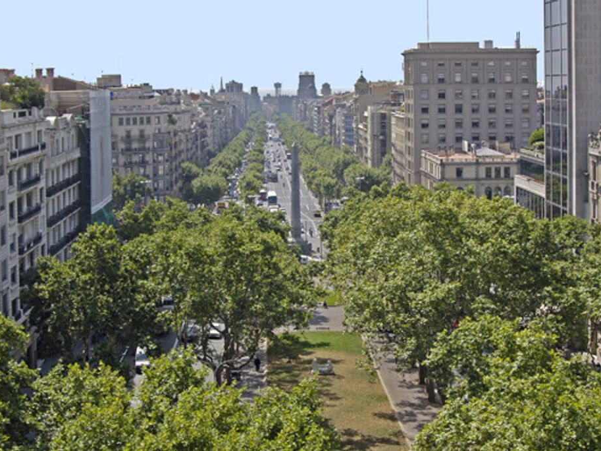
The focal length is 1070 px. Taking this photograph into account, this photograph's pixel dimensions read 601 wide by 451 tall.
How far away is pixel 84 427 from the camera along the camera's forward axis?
125 feet

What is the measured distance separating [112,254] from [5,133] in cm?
1745

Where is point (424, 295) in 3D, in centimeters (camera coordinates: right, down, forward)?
(698, 391, 5989)

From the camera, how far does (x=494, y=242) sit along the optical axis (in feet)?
211

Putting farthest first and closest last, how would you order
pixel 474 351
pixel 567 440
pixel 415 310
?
pixel 415 310, pixel 474 351, pixel 567 440

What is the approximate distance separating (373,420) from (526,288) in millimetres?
12393

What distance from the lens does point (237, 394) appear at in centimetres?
4060

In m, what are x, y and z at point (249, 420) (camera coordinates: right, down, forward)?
(-1.87, 7.21, 39.59)

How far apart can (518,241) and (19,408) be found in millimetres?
37266

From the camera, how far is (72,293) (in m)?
64.4

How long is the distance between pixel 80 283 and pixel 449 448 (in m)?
30.0

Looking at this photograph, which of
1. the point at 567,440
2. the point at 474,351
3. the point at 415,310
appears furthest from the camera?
the point at 415,310

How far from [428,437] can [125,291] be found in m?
28.2

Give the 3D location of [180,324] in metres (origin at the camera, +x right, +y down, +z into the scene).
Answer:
(-7.53, 6.18, 66.98)

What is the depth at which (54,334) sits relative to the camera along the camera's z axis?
64944mm

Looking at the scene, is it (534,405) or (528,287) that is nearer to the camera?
(534,405)

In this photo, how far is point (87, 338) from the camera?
6586 centimetres

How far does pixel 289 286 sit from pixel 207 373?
2268 cm

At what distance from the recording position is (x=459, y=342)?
50253 mm

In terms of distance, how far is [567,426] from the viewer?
3779 cm

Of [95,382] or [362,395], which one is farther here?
[362,395]

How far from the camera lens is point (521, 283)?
2558 inches

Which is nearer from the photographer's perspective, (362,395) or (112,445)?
(112,445)
